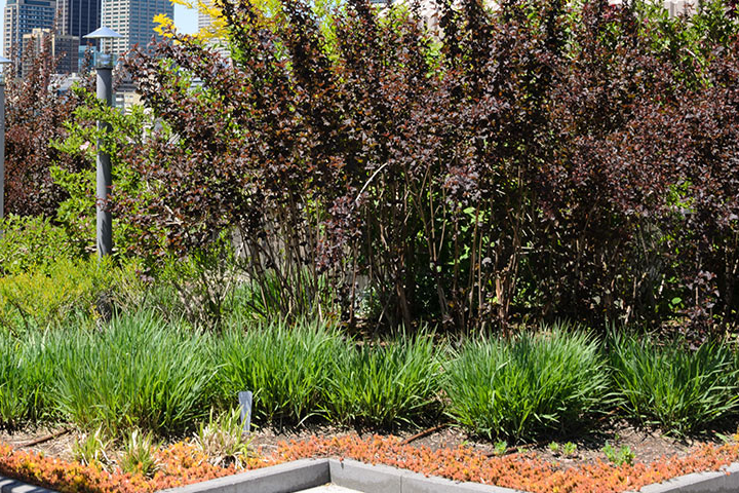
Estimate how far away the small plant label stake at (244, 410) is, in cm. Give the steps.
Endpoints: (245, 391), (245, 434)
True span ≈ 23.9 cm
Span in the image = 434 − 391 = 43 px
Focal length ≈ 1150 px
Depth = focal length × true span / span in the image = 1150 × 23.9 / 43 = 639.2 cm
